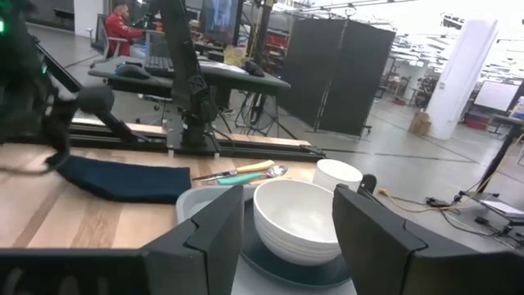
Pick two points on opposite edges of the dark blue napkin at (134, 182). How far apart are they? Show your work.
Physical size ≈ 20.8 cm
Endpoints: (62, 175), (190, 188)
Apparent size = √((190 - 62)² + (188 - 175)²) = 129 px
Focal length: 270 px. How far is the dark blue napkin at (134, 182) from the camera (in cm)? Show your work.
Distance = focal length × physical size / apparent size = 270 × 20.8 / 129 = 43.5 cm
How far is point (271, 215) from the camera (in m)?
0.406
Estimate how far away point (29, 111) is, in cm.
31.1
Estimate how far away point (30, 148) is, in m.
0.504
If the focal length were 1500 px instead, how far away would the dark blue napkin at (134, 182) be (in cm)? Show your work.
Distance = focal length × physical size / apparent size = 1500 × 20.8 / 129 = 241.9 cm
